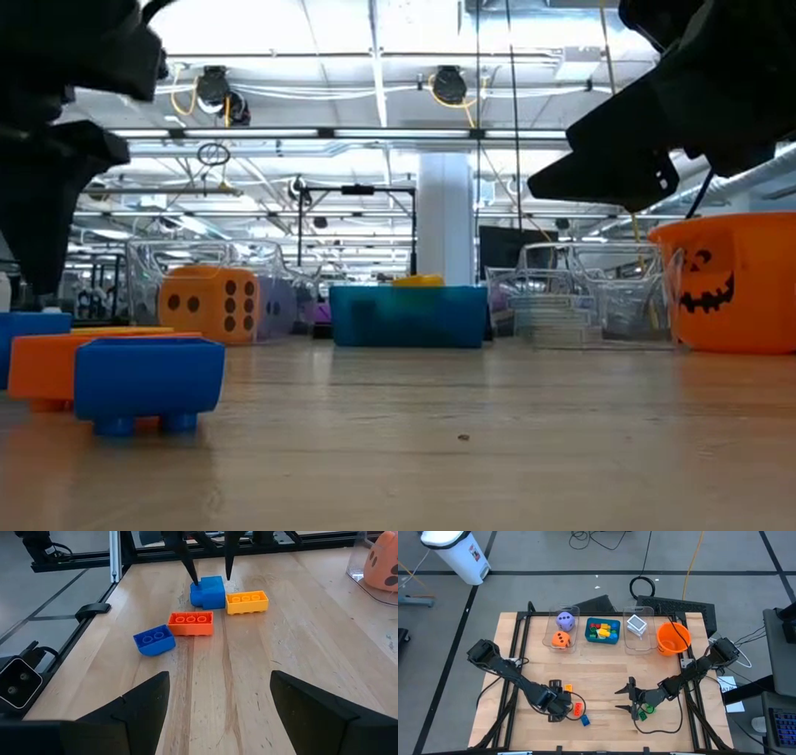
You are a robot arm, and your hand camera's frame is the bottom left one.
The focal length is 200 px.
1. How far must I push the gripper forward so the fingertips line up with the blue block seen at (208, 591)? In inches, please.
Around 9.6 in forward.
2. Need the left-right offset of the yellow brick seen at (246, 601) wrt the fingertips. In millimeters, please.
Roughly 64 mm to the right.
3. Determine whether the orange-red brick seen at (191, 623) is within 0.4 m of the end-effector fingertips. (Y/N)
Y
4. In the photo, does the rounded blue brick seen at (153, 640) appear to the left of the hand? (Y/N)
Y
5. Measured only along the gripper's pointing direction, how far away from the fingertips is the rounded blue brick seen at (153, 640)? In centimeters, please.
15.8 cm more.
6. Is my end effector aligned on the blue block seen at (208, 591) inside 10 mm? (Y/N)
N
